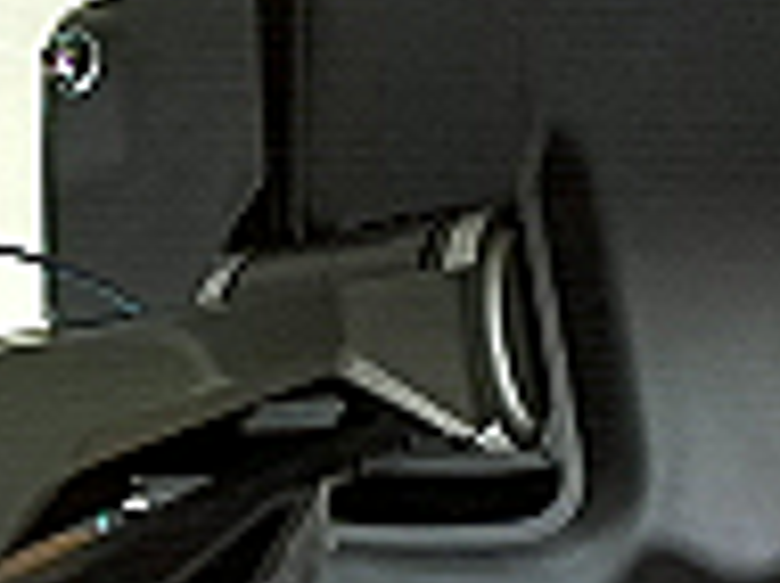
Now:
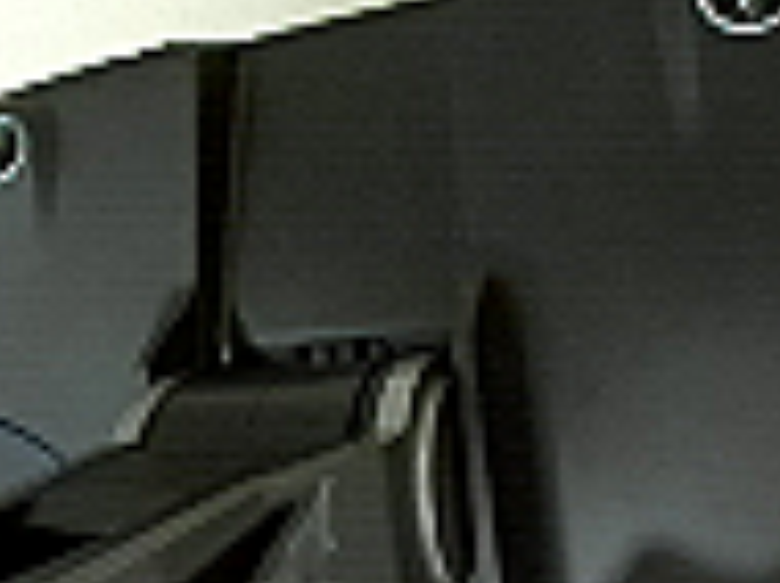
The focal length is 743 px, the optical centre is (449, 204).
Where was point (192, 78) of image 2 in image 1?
out of view
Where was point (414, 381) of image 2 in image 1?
[480, 231]
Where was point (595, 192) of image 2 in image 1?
[659, 39]
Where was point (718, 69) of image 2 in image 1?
out of view
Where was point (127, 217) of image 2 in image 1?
[197, 114]
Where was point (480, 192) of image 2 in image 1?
[540, 51]
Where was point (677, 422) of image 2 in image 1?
[753, 263]
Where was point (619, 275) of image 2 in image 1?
[687, 120]
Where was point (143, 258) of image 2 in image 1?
[215, 151]
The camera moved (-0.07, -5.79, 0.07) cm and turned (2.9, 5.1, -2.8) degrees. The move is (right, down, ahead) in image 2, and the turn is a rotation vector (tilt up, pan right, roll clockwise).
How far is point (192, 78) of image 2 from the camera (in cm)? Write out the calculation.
Same point in image 1: out of view, so can't triangulate
Depth ≈ 52.3 cm
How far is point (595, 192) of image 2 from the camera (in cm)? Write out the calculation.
Same point in image 1: (659, 39)
Lens distortion: small
Corrected for the turn = (659, 39) rotated by (-2.9, -5.1, 2.8) degrees = (594, 90)
Shift in y = 90 - 192 = -102 px
Pixels from centre = 90 - 204 = -114 px
Depth = (focal length × move down - pixels from centre × move ahead) / shift = (743 × (-5.79) - (-114) × 0.07) / (-102) = (-4301.97 - (-7.98)) / (-102) = -4293.99 / (-102) = 42.1 cm
